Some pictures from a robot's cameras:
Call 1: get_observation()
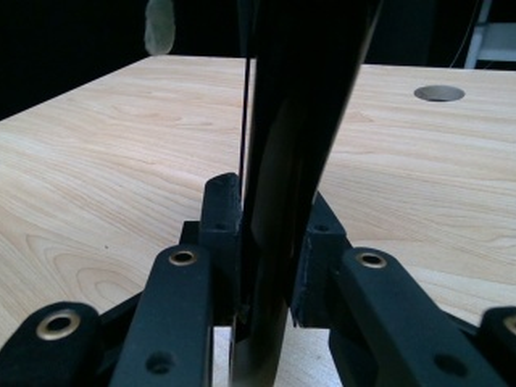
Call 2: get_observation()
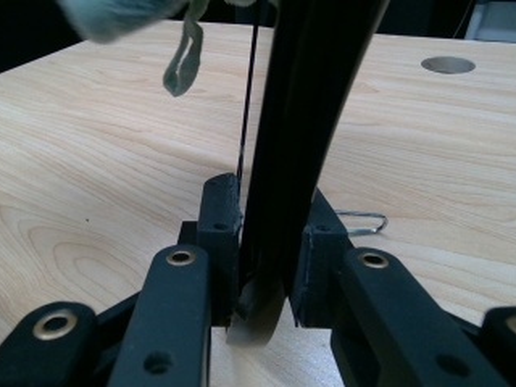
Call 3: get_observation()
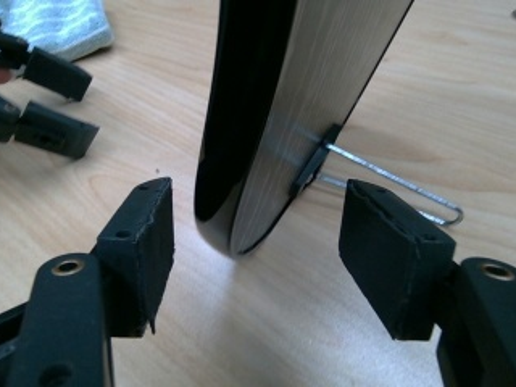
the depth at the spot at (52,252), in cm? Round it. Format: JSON {"value_cm": 16}
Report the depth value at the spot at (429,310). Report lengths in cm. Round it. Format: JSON {"value_cm": 8}
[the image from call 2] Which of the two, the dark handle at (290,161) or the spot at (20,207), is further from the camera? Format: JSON {"value": "spot at (20,207)"}
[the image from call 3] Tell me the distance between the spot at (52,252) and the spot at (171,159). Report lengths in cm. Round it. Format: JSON {"value_cm": 8}
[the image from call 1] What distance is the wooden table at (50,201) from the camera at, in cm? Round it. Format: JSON {"value_cm": 31}
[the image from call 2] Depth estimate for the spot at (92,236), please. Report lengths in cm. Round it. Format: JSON {"value_cm": 21}
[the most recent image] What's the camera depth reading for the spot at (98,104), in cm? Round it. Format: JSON {"value_cm": 25}
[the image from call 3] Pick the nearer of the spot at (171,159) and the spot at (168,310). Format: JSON {"value": "spot at (168,310)"}
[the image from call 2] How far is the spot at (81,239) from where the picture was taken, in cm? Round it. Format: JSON {"value_cm": 21}
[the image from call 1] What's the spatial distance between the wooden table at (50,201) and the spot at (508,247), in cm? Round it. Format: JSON {"value_cm": 35}
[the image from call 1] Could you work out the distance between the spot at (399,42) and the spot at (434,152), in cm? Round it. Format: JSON {"value_cm": 138}
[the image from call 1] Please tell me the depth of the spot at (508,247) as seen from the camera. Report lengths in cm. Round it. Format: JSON {"value_cm": 22}
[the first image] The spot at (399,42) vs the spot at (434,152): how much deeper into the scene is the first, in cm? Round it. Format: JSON {"value_cm": 117}
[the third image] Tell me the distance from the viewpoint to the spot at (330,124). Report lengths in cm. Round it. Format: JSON {"value_cm": 17}
